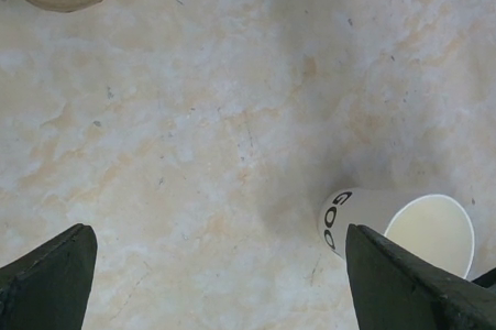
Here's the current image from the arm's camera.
The cup seen at (422, 221) is on the left or the right of the end effector? right
What is the forward (approach-axis) distance from the jaw tips to the cup seen at (422, 221)? I need it in m. 0.140
